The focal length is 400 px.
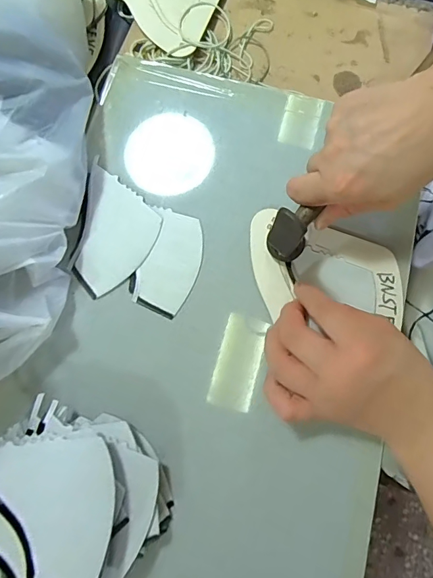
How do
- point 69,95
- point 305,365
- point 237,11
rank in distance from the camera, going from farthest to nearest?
1. point 237,11
2. point 69,95
3. point 305,365

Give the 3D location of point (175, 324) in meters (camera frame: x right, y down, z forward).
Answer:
(-0.028, 0.023, 0.325)

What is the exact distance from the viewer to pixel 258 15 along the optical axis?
1.134 ft

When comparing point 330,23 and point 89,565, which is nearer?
point 89,565

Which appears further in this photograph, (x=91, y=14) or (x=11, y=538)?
(x=91, y=14)

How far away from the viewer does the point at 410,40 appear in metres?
0.322

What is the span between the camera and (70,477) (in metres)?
0.293

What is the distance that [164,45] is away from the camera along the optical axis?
34.5 centimetres

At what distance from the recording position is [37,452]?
0.295 m

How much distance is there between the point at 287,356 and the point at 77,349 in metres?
0.161

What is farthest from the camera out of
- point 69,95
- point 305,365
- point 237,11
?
point 237,11

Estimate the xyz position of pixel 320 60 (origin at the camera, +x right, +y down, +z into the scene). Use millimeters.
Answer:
(97, -217, 336)

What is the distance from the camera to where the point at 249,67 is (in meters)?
0.345

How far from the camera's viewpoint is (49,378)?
0.334 m

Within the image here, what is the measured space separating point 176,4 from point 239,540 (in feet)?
1.467

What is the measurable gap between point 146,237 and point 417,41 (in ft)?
1.021

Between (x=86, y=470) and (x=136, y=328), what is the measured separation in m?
0.091

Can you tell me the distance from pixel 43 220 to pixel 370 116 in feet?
0.774

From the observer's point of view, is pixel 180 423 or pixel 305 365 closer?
pixel 305 365

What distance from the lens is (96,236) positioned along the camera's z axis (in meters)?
0.333

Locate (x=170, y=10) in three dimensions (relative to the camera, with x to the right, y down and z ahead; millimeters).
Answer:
(-45, -266, 351)

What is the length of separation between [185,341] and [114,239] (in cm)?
9.7

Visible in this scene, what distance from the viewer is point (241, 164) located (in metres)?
0.321
